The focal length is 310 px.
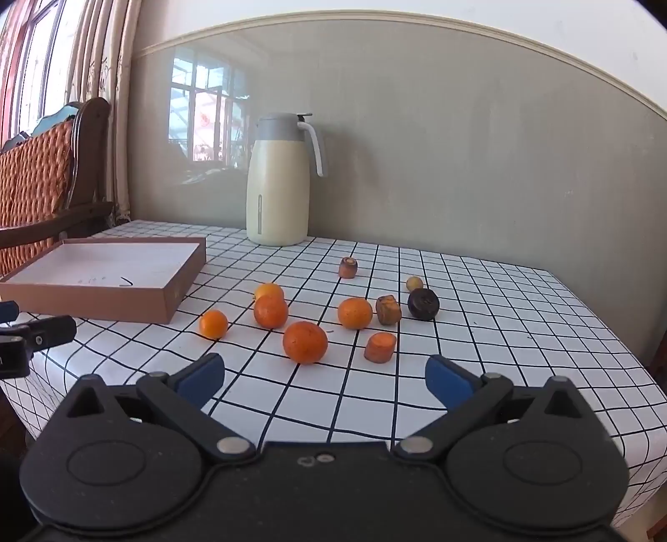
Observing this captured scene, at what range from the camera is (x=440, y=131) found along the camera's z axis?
1.939ft

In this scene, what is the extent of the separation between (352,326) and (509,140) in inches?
22.40

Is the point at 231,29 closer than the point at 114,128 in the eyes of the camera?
Yes

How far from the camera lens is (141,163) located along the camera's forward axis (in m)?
0.78

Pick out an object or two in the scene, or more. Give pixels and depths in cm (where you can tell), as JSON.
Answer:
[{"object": "small yellowish fruit", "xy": [414, 284]}, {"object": "cream jug", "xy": [277, 196], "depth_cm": 58.4}]

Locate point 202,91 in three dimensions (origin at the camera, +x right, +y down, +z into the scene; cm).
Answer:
(-32.8, -51.0, 66.3)

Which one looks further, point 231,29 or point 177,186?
point 177,186

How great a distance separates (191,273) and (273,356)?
0.704 feet

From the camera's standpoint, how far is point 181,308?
1.205 ft

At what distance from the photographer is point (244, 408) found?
22.8 centimetres

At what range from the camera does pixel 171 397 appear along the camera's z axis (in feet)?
0.24

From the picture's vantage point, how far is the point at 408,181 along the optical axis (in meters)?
0.65

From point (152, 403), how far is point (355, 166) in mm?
672

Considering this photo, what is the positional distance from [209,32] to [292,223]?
24.11 inches

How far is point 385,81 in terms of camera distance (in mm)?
574

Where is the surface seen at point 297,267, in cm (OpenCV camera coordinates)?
(-4.9, -2.8, 52.8)

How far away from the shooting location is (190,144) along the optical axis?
0.72 metres

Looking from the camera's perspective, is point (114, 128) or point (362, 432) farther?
point (114, 128)
